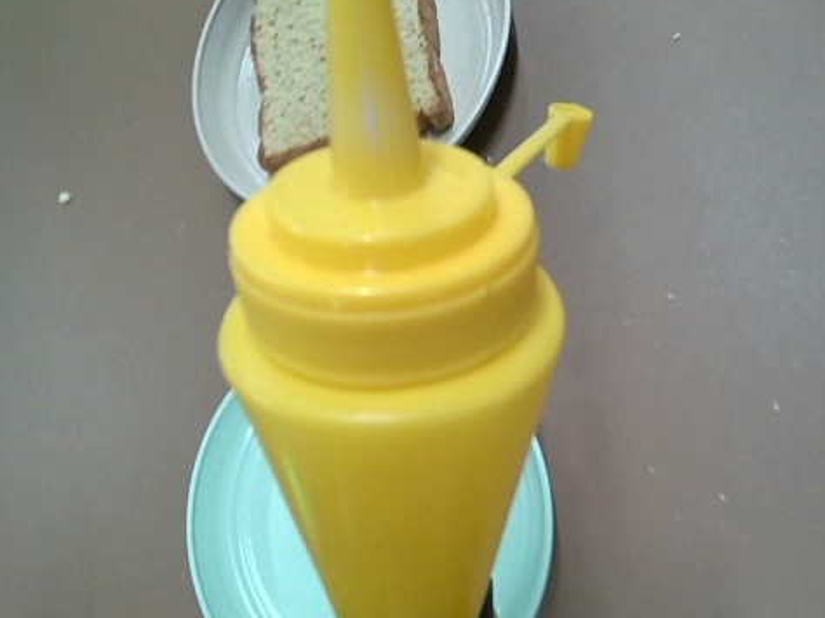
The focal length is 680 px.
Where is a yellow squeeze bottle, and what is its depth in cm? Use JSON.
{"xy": [389, 350], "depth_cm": 6.0}
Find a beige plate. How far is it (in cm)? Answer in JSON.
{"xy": [474, 21], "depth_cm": 36.1}
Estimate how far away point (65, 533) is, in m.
0.41
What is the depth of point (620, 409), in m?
0.32
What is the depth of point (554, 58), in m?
0.35
